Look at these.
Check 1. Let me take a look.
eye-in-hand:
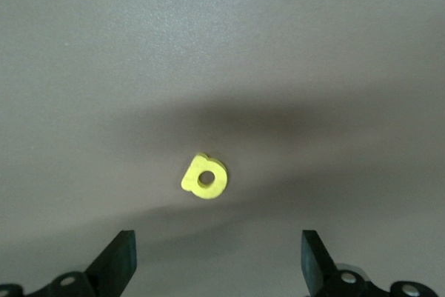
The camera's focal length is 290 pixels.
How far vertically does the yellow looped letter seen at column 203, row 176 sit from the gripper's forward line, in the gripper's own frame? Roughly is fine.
30 mm up.
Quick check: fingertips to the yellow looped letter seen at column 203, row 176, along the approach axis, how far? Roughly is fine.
21 mm.
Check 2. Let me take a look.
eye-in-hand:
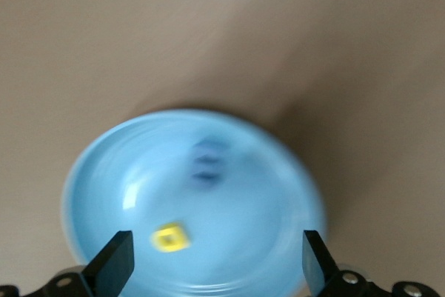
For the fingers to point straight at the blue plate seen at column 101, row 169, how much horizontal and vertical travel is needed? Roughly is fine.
97 mm to the left, 24 mm up.
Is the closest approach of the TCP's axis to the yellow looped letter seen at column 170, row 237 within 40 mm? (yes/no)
No.
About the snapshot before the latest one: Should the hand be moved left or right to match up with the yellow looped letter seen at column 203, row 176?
Left.
